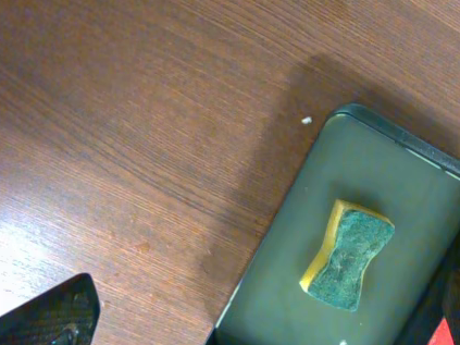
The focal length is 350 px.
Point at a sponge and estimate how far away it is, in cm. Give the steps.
Location: (358, 229)
Endpoints: (326, 303), (368, 209)
Span in the image = √((368 - 326)² + (303 - 209)²) = 103 px
Real span ≈ 9.7 cm
Distance = focal length × real span / span in the image = 350 × 9.7 / 103 = 33.0 cm
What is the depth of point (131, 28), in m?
0.319
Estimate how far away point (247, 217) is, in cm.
34.4
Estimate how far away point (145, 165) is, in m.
0.332
